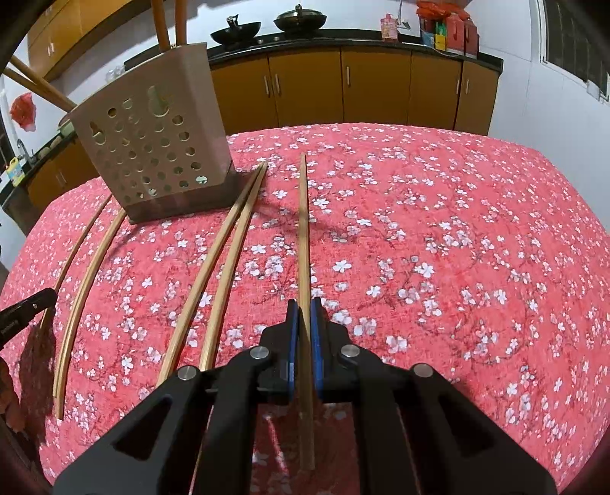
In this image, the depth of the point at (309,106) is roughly 1.14 m.
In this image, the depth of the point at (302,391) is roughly 0.10 m.
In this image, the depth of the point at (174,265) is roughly 0.16 m.
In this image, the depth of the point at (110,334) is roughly 0.12 m.
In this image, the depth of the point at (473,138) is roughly 0.29 m.
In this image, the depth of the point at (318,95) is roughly 1.10 m.
